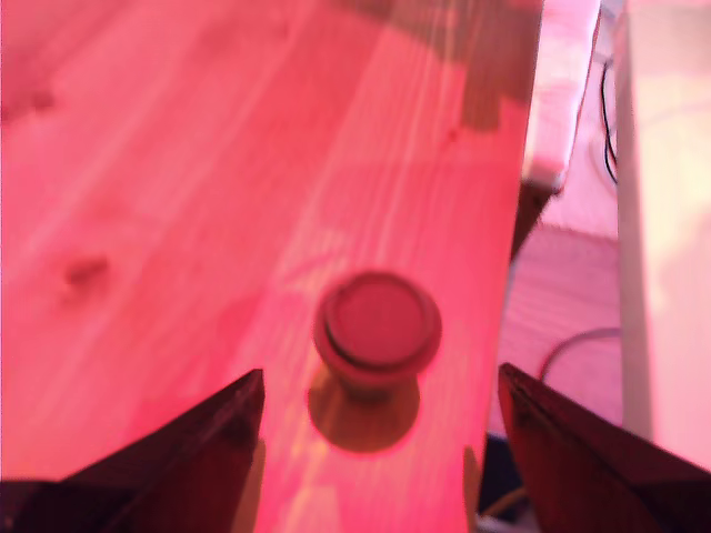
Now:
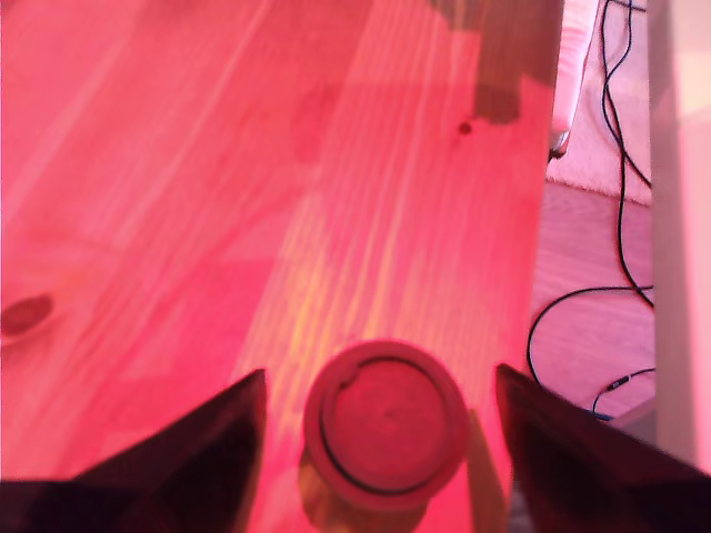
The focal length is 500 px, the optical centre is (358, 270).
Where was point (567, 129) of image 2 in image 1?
[563, 169]
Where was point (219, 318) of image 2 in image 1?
[244, 275]
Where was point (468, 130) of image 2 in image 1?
[455, 137]
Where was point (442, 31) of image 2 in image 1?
[434, 63]
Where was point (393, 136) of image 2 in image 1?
[392, 141]
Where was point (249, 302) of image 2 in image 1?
[269, 264]
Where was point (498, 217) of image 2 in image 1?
[479, 203]
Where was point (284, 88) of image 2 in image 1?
[302, 105]
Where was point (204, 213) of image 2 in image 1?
[234, 197]
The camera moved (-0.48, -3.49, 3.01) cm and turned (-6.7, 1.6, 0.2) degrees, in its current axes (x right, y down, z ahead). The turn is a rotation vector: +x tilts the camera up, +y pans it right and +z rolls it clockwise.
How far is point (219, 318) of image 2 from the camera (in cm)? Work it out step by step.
In image 1: (244, 275)
Lens distortion: small
Corrected for the turn = (244, 275) rotated by (6.7, -1.6, -0.2) degrees = (228, 217)
Parallax in y = 217 − 318 = -101 px
Pixels from centre = 217 − 270 = -53 px
Depth = (focal length × move down − pixels from centre × move ahead) ÷ parallax = (500 × (-3.49) − (-53) × 3.01) ÷ (-101) = (-1745 − (-159.53)) ÷ (-101) = -1585.47 ÷ (-101) = 15.7 cm
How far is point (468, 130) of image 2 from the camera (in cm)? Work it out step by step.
In image 1: (455, 137)
Lens distortion: small
Corrected for the turn = (455, 137) rotated by (6.7, -1.6, -0.2) degrees = (443, 73)
Parallax in y = 73 − 130 = -57 px
Pixels from centre = 73 − 270 = -197 px
Depth = (focal length × move down − pixels from centre × move ahead) ÷ parallax = (500 × (-3.49) − (-197) × 3.01) ÷ (-57) = (-1745 − (-592.97)) ÷ (-57) = -1152.03 ÷ (-57) = 20.2 cm
